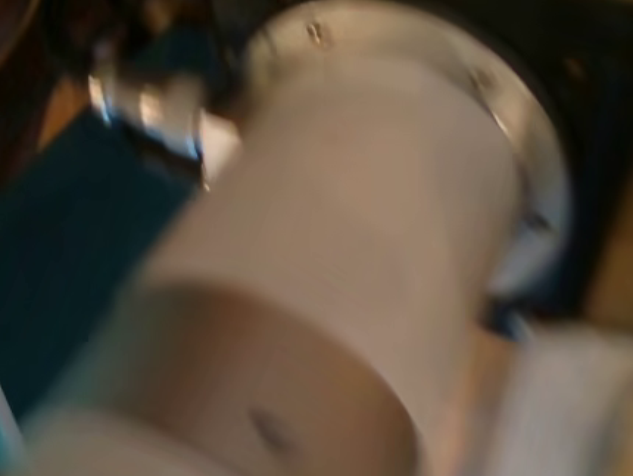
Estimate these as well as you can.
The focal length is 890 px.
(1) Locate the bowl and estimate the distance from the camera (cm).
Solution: I can't tell, because I don't see any bowl.
(2) Point to the white arm link.
Solution: column 351, row 298
